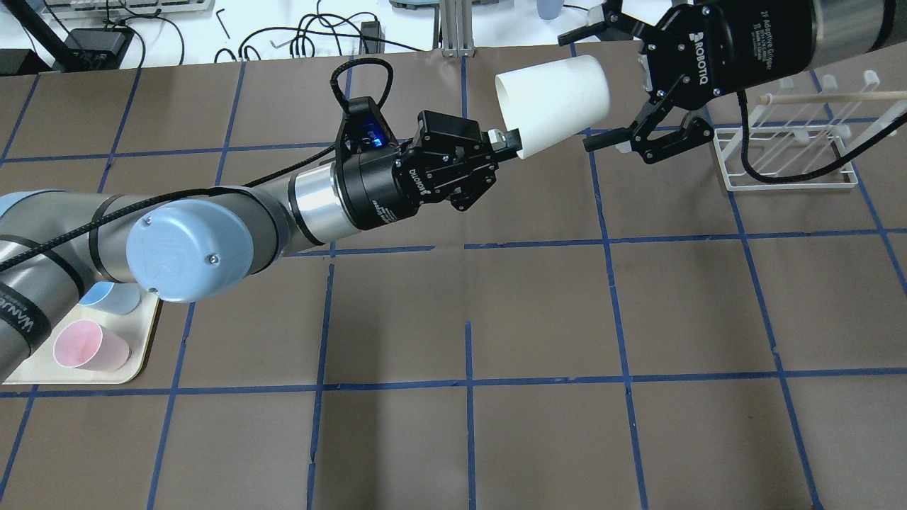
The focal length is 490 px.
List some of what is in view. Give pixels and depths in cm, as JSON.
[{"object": "blue cup on desk", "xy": [548, 9], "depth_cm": 117.8}, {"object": "aluminium frame post", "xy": [457, 15], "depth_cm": 97.2}]
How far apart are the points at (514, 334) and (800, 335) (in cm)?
45.7
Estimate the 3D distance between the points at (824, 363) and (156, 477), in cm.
103.9
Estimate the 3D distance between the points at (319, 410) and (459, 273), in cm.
31.8
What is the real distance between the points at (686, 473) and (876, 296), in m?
0.440
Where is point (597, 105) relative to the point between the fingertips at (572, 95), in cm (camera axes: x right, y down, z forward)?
1.7, 1.2, -1.5
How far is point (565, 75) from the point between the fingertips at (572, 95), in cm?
2.7
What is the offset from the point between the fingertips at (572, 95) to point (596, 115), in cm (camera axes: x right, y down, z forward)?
1.7, 2.0, -1.1
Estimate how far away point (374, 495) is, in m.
0.725
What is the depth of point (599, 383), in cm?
77.3
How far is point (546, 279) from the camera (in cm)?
84.9
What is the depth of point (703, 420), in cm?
74.5
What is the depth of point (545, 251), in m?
0.870
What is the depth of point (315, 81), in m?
1.067
